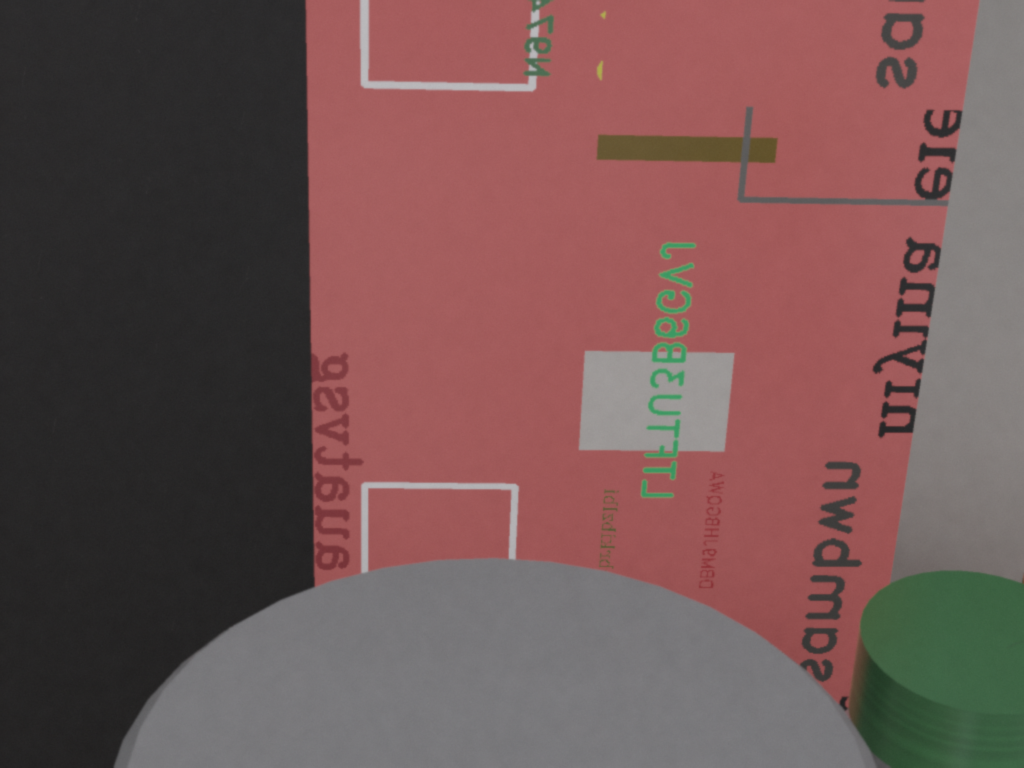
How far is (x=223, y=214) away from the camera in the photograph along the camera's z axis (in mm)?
932

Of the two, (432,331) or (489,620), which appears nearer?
(489,620)

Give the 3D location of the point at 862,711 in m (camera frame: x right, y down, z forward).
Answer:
(0.045, 0.042, 0.275)

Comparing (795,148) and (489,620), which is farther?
(795,148)

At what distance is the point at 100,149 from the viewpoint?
2.724 feet

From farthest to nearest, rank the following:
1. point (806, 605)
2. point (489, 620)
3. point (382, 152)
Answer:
point (806, 605) > point (382, 152) > point (489, 620)

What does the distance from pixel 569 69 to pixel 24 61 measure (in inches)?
19.37

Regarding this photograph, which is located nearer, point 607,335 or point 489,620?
point 489,620

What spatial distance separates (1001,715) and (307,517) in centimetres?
84.3

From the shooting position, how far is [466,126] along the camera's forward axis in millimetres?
324

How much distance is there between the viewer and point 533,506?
359 mm

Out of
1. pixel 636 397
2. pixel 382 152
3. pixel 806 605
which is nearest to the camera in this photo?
pixel 382 152

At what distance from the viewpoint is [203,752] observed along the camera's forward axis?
224 mm

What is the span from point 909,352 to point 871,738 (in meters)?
0.09

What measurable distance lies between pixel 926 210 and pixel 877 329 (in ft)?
0.07

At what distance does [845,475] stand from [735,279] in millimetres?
43

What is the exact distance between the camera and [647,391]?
349 mm

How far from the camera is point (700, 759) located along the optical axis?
22.6 cm

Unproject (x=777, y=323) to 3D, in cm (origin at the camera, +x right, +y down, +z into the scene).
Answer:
(4.2, -1.0, 34.3)

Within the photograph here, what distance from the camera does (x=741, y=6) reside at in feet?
1.03

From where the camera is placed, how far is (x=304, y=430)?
3.478 ft

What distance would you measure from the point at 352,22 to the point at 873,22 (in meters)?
0.08

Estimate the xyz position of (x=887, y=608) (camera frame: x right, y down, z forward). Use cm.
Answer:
(4.9, 2.9, 28.0)
